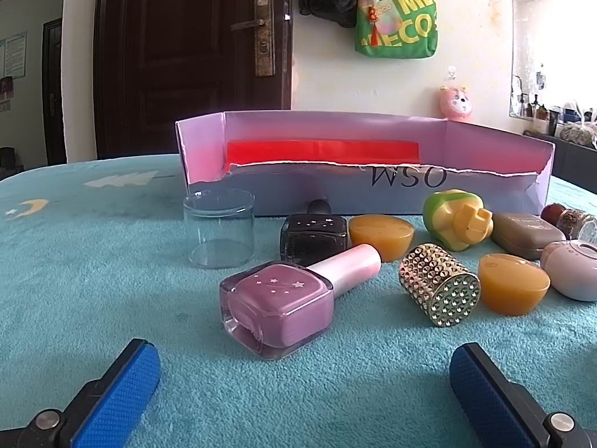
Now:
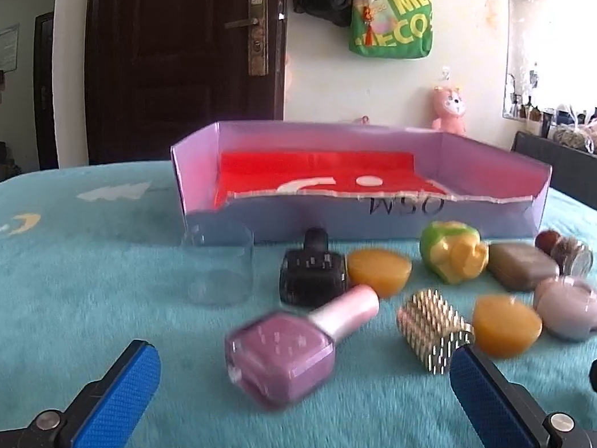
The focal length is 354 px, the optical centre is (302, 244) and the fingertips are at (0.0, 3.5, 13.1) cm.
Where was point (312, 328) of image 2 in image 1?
[310, 274]
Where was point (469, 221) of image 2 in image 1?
[472, 191]
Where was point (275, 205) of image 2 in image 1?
[278, 174]
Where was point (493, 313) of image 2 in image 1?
[498, 271]
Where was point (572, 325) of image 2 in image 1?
[581, 284]
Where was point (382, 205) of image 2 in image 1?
[384, 175]
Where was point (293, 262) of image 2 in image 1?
[294, 223]
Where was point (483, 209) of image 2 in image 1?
[487, 183]
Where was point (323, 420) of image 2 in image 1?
[321, 367]
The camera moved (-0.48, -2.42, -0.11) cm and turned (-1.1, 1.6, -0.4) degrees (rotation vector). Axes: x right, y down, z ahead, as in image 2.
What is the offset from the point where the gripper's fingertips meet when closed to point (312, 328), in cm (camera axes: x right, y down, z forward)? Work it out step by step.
Match in image 1: (310, 274)
Lens distortion: small
Without the rotation = (310, 274) rotated by (1.1, -1.6, 0.4) degrees = (300, 267)
Shift in y = 267 - 328 = -61 px
Pixels from centre = 267 - 244 = 23 px
Depth = (focal length * move down - pixels from centre * move ahead) / shift = (354 * (-2.42) - 23 * (-0.11)) / (-61) = (-856.68 - (-2.53)) / (-61) = -854.15 / (-61) = 14.0 cm
Right of the camera = (x - centre x) * depth / focal length = (312 - 302) * 14.0 / 354 = 0.4 cm
Down from the camera = (y - centre y) * depth / focal length = (328 - 244) * 14.0 / 354 = 3.3 cm
Offset = (right, down, depth) - fingertips = (0.4, 3.3, 14.0) - (0.0, 3.5, 13.1) = (0.4, -0.2, 0.9) cm
If I closed now, would that point be between the fingertips? maybe
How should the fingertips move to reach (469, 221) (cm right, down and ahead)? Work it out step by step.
Match in image 1: (472, 191)
Lens distortion: too large to triangulate
Depth by eye ~ 25.9 cm
Right of the camera ~ 13.3 cm
Down from the camera ~ -1.8 cm
Offset = (right, down, depth) - fingertips = (13.3, -1.8, 25.9) - (0.0, 3.5, 13.1) = (13.3, -5.3, 12.8) cm
If I closed now, would that point be between the fingertips? no
